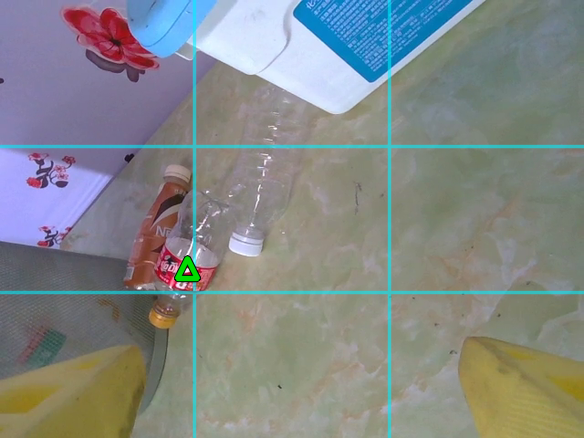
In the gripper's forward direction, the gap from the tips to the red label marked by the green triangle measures 23.6 cm.
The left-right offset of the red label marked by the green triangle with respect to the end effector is 11.0 cm to the left.
